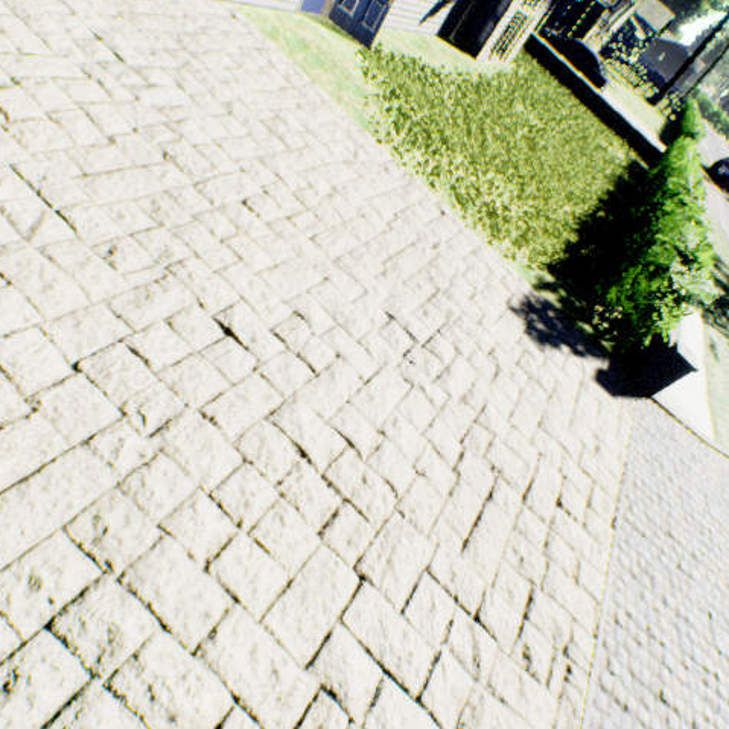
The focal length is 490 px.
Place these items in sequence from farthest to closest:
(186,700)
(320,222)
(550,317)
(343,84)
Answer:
(343,84)
(550,317)
(320,222)
(186,700)

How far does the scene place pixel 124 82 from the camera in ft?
19.6

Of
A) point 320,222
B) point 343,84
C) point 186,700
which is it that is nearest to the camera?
point 186,700

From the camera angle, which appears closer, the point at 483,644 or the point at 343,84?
the point at 483,644

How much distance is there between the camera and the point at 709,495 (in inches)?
276

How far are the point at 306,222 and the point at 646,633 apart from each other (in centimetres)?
594

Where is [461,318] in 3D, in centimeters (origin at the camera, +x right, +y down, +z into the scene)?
(136, -63, 660)

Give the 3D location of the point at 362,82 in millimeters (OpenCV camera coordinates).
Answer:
(1, -5752, 9863)

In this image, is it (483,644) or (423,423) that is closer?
(483,644)

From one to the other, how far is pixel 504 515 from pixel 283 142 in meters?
5.75

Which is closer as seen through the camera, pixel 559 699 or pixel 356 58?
pixel 559 699

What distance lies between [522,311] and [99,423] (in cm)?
608

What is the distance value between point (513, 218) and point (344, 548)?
25.9ft

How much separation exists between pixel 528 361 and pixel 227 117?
209 inches

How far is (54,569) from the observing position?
2991mm

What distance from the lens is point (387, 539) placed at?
4.11m

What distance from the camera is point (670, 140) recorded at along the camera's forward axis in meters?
31.7

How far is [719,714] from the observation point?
4.63m

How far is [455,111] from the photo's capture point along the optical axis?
1180 centimetres

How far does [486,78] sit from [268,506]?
1605 centimetres

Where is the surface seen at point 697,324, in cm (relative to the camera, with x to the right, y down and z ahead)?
(835, -99, 1151)

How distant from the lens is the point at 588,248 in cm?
1086

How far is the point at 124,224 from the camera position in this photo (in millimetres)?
4722
